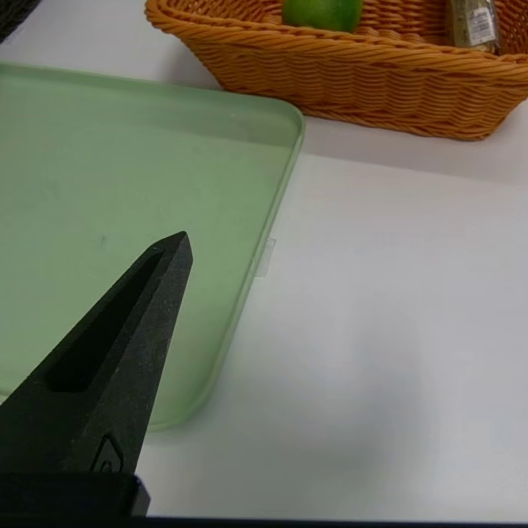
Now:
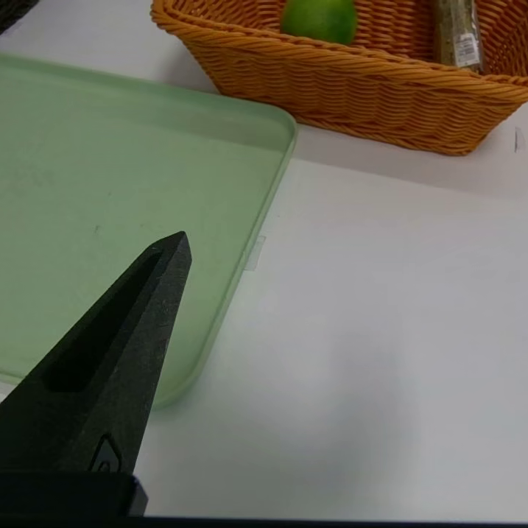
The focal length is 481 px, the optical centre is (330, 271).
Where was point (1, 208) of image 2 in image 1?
[8, 224]
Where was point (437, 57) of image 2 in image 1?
[450, 35]
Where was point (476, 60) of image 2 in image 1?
[491, 36]
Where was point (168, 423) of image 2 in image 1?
[181, 442]
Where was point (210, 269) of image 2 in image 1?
[220, 277]
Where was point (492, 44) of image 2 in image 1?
[509, 16]
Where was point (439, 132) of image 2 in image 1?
[453, 117]
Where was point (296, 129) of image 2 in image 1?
[303, 122]
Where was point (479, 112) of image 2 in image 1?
[495, 95]
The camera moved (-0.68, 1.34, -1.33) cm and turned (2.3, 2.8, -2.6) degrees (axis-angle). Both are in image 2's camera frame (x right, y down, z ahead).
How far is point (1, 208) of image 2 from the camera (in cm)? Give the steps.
In image 1: (8, 224)
Lens distortion: small
Without the rotation = (8, 224) rotated by (-2.3, -2.8, 2.6) degrees = (-24, 227)
Parallax in x = -24 - 1 = -25 px
Pixels from centre = -24 - 330 = -354 px
Depth = (focal length · move right - pixels from centre · move ahead) / parallax = (481 · (-0.68) - (-354) · (-1.33)) / (-25) = (-327.08 - 470.82) / (-25) = -797.9 / (-25) = 31.9 cm
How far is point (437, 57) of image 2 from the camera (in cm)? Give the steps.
In image 1: (450, 35)
Lens distortion: small
Without the rotation = (450, 35) rotated by (-2.3, -2.8, 2.6) degrees = (433, 66)
Parallax in y = 66 - 57 = 9 px, too small to triangulate
Depth by eye ≈ 42.0 cm
